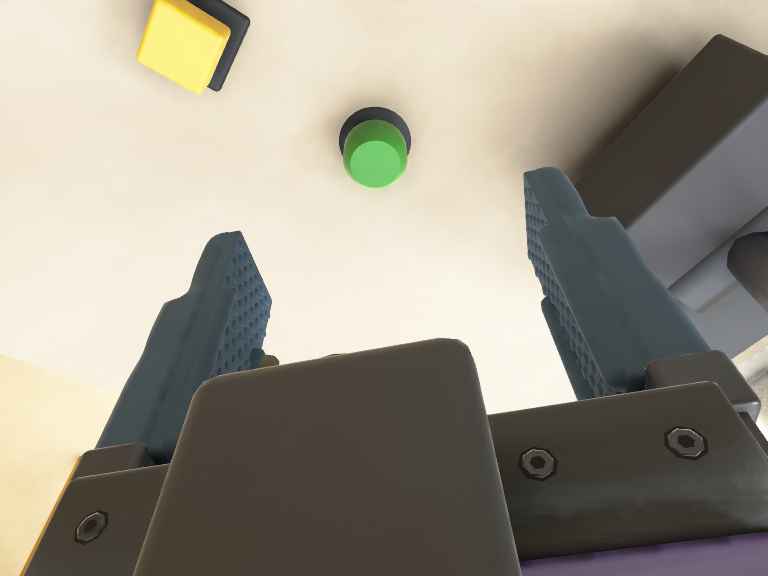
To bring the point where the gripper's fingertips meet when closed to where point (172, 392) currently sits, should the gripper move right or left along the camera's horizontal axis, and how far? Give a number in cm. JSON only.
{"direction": "left", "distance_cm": 4.3}

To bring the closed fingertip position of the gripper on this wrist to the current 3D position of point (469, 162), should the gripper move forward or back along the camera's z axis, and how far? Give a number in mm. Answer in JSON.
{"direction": "forward", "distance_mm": 76}

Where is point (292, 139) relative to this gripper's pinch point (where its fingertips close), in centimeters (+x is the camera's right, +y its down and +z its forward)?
(-4.0, -4.9, 6.8)

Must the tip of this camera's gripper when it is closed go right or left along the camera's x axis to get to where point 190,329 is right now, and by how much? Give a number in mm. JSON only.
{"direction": "left", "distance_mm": 45}

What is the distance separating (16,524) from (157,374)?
2.53 m

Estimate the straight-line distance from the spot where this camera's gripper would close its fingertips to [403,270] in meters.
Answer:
0.11

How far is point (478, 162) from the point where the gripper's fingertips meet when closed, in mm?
96

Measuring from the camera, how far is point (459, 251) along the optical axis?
0.863 feet

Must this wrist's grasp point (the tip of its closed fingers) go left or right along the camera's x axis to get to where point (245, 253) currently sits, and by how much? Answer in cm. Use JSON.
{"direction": "left", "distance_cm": 4.1}

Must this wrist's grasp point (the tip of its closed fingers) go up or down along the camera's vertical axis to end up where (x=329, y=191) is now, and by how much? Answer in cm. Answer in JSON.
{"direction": "up", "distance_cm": 3.0}

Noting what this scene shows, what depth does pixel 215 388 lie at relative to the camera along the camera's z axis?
0.06 meters

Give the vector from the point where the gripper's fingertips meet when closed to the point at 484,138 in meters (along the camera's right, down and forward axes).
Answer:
(0.042, -0.050, 0.069)

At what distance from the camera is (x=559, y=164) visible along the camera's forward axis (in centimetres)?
23.5

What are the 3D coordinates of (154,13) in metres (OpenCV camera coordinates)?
(-0.076, -0.091, 0.175)

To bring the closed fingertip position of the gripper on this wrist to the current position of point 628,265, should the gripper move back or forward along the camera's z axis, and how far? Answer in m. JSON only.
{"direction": "back", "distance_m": 0.052}

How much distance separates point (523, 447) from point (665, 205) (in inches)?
5.55

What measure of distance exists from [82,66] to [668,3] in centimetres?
22.4

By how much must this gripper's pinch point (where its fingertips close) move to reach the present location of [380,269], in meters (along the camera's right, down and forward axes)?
(-0.003, 0.005, 0.111)

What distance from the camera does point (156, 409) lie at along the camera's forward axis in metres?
0.10

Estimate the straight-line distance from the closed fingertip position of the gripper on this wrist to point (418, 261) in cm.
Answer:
11.0
